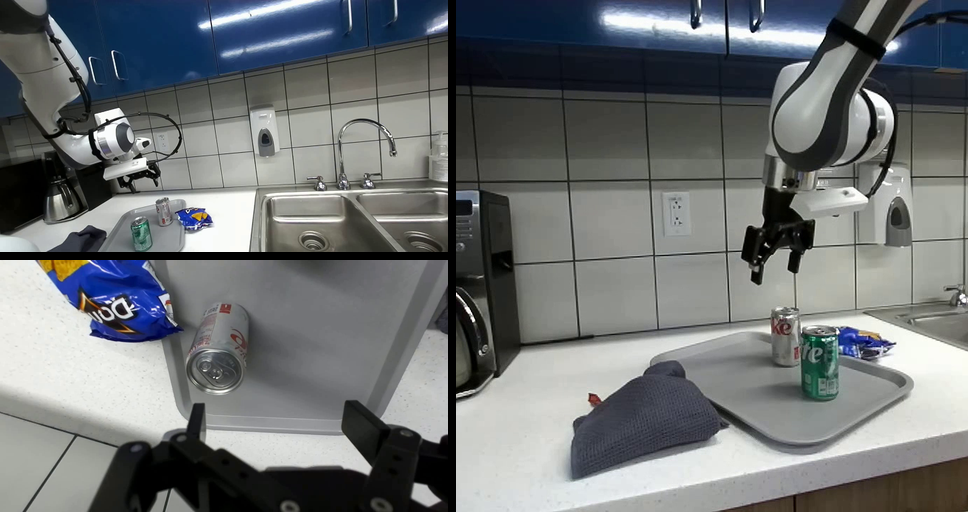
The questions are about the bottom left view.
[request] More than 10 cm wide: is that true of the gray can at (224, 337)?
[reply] no
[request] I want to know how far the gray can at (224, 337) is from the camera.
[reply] roughly 23 cm
